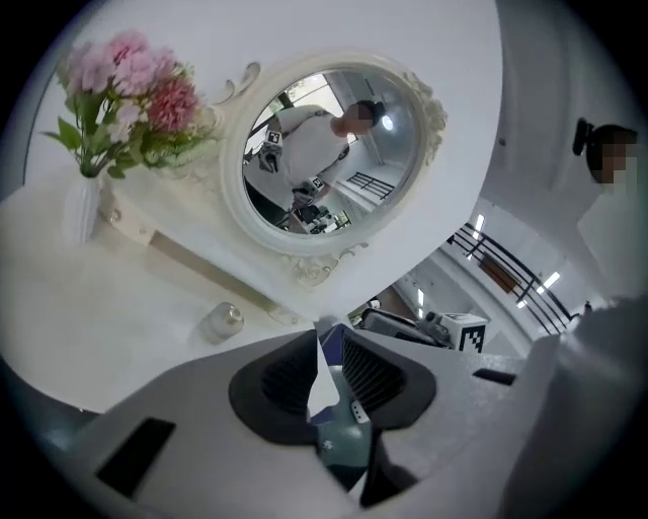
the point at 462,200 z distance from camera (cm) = 67.9
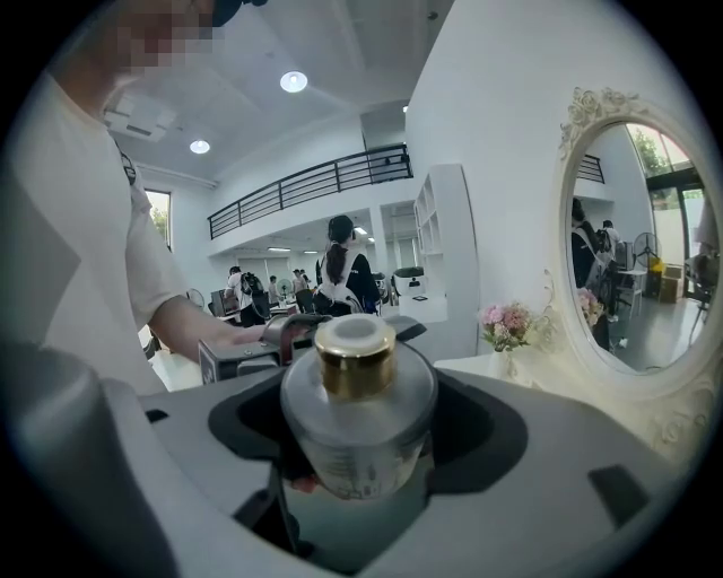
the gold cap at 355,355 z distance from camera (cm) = 6.6
